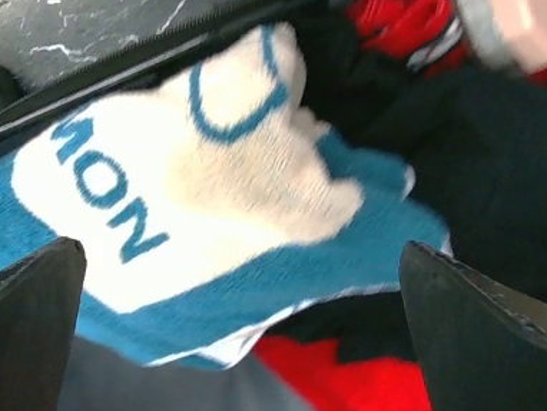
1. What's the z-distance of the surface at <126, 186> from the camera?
0.219 metres
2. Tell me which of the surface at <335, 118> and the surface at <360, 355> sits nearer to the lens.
the surface at <335, 118>
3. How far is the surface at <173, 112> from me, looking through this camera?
0.195 metres
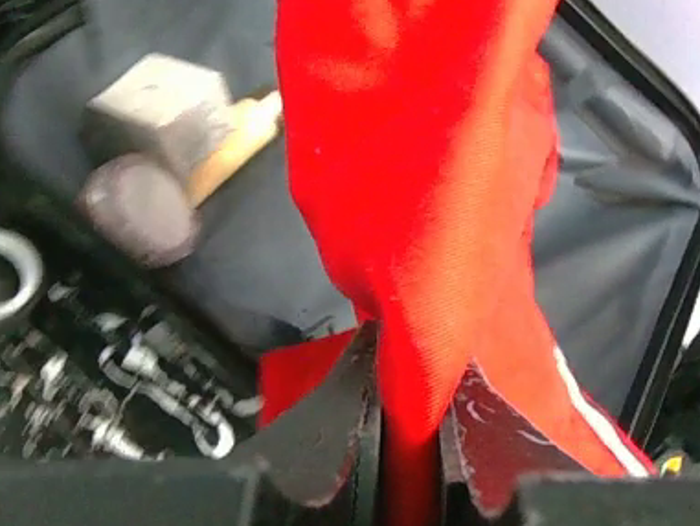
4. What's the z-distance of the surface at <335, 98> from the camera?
0.137 metres
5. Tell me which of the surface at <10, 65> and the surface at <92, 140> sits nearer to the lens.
the surface at <10, 65>
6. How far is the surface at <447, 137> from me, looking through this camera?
0.122 metres
